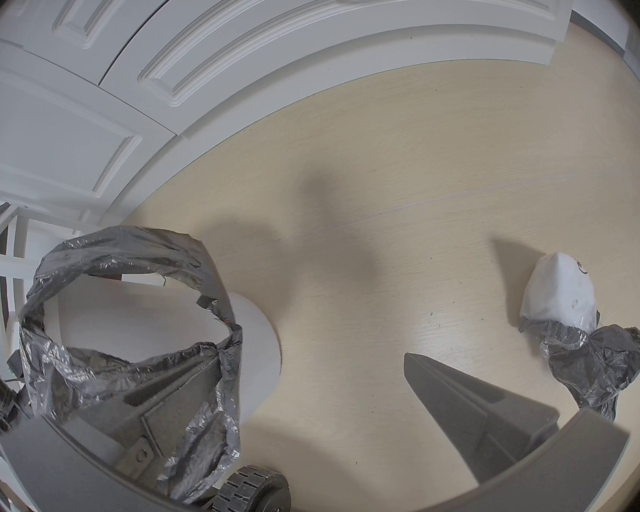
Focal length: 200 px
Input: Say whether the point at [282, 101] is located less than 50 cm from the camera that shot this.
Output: yep
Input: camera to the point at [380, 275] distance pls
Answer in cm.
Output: 22.7
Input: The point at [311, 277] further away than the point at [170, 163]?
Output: nope
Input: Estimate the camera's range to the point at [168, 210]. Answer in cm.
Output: 39.8
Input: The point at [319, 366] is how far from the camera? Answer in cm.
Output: 23.4
